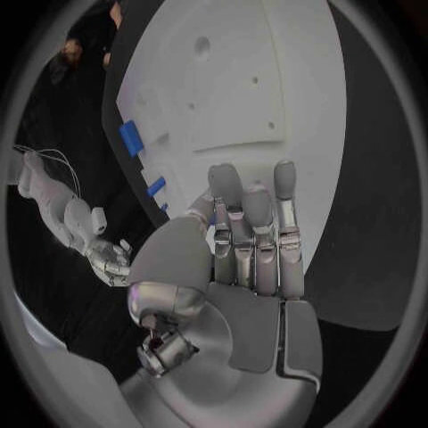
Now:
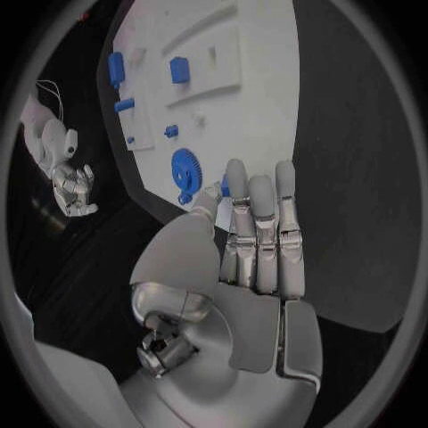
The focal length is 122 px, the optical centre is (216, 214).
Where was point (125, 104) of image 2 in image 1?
[156, 186]
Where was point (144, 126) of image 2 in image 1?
[179, 203]
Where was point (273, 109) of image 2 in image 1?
[310, 226]
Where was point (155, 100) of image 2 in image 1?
[189, 185]
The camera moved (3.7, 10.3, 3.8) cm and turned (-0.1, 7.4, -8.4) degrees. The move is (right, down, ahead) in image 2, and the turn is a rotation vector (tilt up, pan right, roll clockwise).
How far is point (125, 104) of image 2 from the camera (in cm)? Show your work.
Same point in image 1: (156, 186)
Lens distortion: too large to triangulate
Depth by eye ≈ 14.8 cm
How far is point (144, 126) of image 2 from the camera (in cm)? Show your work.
Same point in image 1: (179, 203)
Lens distortion: too large to triangulate
Depth by eye ≈ 18.4 cm
